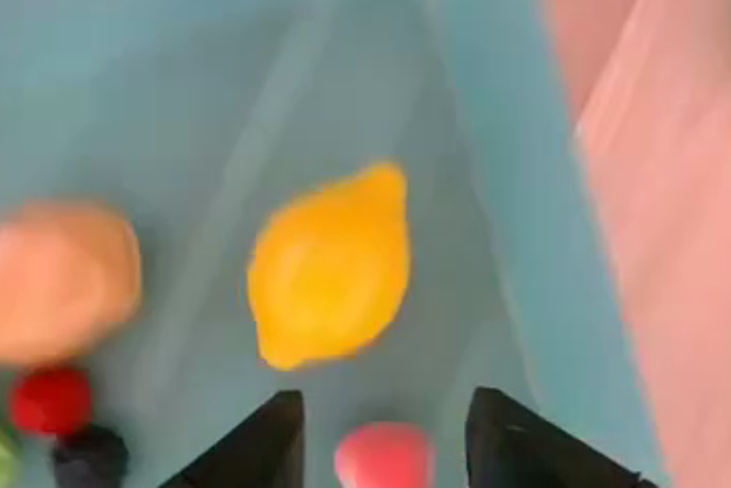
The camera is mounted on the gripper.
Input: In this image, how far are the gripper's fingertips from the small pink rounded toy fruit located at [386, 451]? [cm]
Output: 9.8 centimeters
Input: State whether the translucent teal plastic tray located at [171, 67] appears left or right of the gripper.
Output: left
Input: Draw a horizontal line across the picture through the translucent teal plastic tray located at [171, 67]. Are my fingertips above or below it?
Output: below
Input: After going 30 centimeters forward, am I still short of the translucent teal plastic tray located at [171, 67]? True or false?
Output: false
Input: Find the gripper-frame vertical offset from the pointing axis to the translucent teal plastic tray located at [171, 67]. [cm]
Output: 5.3 centimeters up
